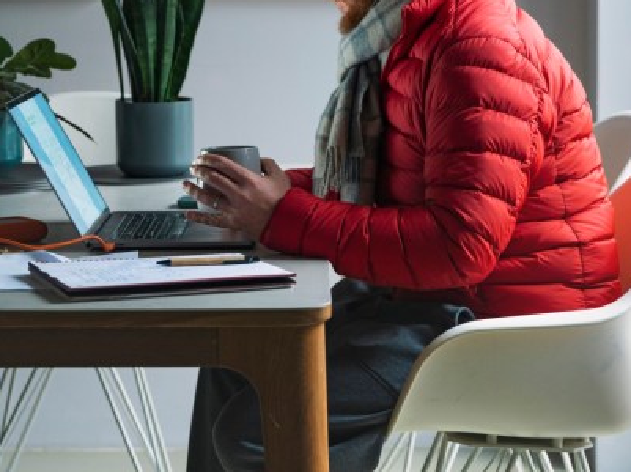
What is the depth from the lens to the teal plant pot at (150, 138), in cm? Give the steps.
Edges: (155, 101), (155, 179)
Actual span across the view ≈ 14.4 cm
Apparent span = 179 - 101 = 78 px
Focal length ≈ 1520 px
Distance from the camera = focal length × actual span / apparent span = 1520 × 14.4 / 78 = 280.6 cm
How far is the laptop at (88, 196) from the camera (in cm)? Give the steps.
Edges: (24, 94), (239, 248)
Actual span across the view ≈ 39.8 cm
Apparent span = √((239 - 24)² + (248 - 94)²) = 264 px
Distance from the camera = focal length × actual span / apparent span = 1520 × 39.8 / 264 = 229.2 cm
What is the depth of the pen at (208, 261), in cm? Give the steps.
Edges: (157, 262), (258, 258)
Actual span across the view ≈ 13.5 cm
Apparent span = √((258 - 157)² + (262 - 258)²) = 101 px
Distance from the camera = focal length × actual span / apparent span = 1520 × 13.5 / 101 = 203.2 cm
